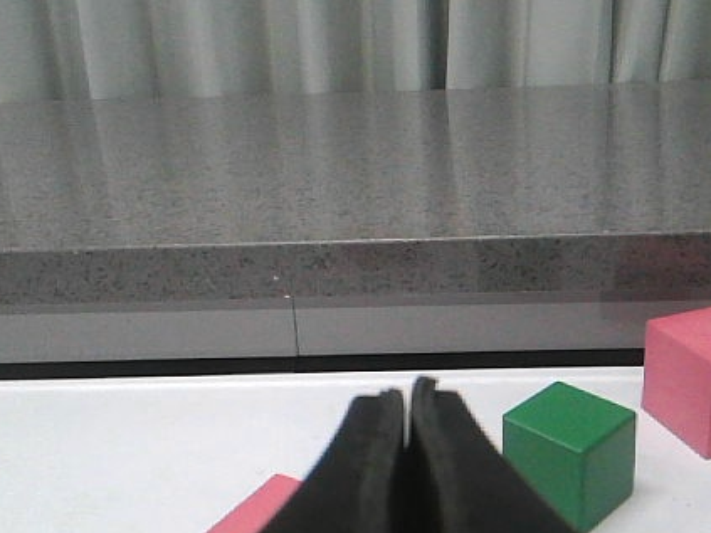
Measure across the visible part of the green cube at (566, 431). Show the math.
Physical span ≈ 6.7 cm
Endpoints: (534, 396), (626, 496)
Apparent span = √((626 − 534)² + (496 − 396)²) = 136 px
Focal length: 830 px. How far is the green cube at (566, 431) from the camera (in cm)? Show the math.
Distance = focal length × physical span ÷ apparent span = 830 × 6.7 ÷ 136 = 40.9 cm
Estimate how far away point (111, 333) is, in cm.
56.8
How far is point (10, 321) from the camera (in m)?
0.565
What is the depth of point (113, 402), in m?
0.543
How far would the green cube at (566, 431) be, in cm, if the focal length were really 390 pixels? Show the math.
Distance = focal length × physical span ÷ apparent span = 390 × 6.7 ÷ 136 = 19.2 cm
